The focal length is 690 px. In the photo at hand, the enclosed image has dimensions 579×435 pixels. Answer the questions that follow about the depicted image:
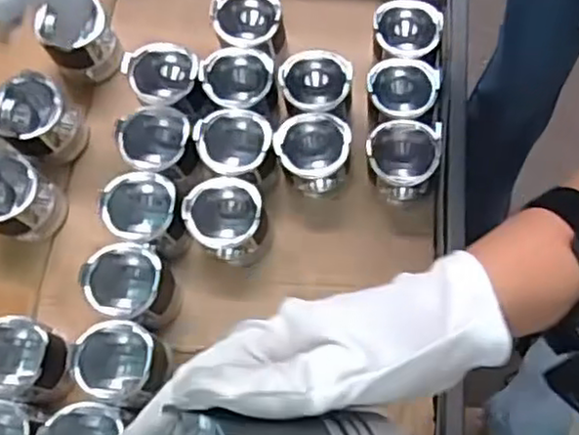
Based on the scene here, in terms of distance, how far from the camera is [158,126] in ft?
2.793

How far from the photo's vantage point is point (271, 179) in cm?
87.0

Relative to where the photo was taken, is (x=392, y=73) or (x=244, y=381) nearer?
(x=244, y=381)

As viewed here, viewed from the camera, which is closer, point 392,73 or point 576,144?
point 392,73

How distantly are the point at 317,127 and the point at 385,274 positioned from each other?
0.192m

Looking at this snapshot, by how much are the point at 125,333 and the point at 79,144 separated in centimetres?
30.5

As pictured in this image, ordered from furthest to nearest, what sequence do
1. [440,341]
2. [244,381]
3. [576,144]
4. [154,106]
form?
1. [576,144]
2. [154,106]
3. [440,341]
4. [244,381]

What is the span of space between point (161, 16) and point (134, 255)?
38.4 centimetres

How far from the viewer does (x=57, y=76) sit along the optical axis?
0.947 m

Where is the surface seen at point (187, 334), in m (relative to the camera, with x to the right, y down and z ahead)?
(-0.113, 0.134, 0.808)

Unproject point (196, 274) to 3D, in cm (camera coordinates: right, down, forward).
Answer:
(-10.5, 6.7, 83.1)

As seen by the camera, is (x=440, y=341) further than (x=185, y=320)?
No

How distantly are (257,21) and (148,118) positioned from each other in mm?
206

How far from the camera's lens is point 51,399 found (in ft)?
2.601

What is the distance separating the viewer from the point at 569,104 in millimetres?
1500

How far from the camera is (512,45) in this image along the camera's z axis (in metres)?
0.908

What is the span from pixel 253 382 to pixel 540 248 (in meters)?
0.156

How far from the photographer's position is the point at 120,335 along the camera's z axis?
2.479ft

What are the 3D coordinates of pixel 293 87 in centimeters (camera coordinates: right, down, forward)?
(0.7, -16.2, 88.0)

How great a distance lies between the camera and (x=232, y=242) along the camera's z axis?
77.9 cm

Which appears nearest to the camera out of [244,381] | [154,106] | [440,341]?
[244,381]

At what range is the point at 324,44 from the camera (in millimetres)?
955

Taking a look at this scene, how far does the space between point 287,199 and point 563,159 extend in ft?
3.267
